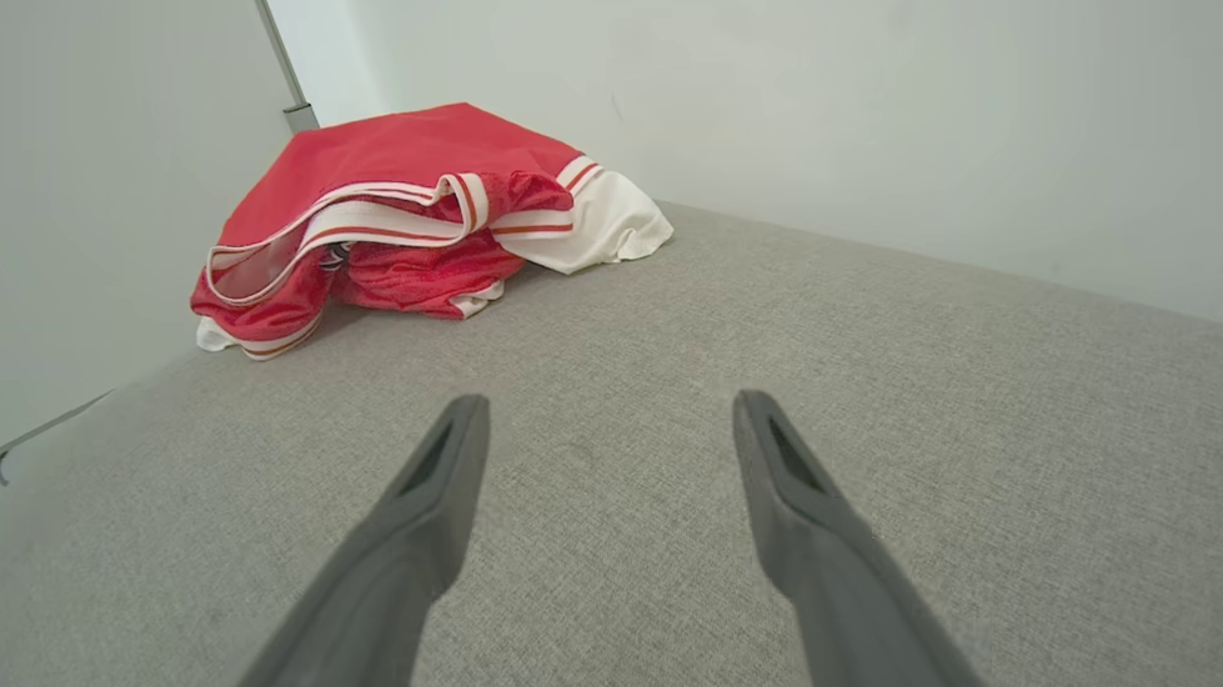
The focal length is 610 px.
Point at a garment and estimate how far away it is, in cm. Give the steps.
Location: (401, 209)
Opposite edges: (208, 260), (623, 176)
Span in pixels = √((623 - 208)² + (260 - 176)²) = 423 px
Actual span ≈ 26.0 cm
Distance = focal length × actual span / span in pixels = 610 × 26.0 / 423 = 37.5 cm
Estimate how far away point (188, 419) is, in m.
0.339
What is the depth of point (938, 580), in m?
0.184
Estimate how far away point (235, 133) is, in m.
0.936
